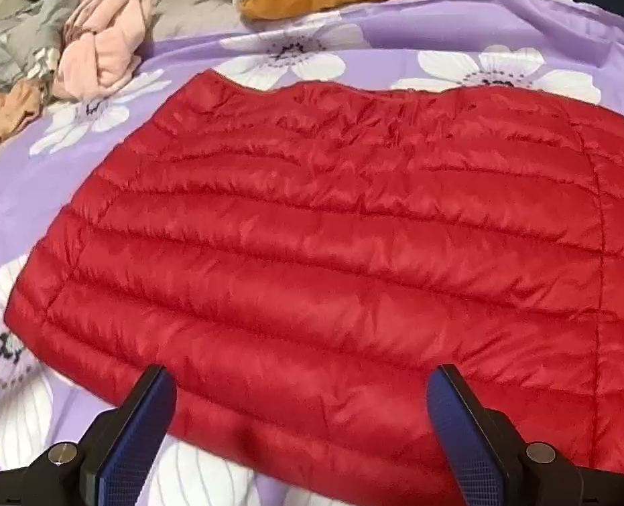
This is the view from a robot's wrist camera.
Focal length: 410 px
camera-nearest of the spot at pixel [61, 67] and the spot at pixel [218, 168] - the spot at pixel [218, 168]
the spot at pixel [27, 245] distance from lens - 14.3 inches
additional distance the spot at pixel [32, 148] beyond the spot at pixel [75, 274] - 12.9 inches
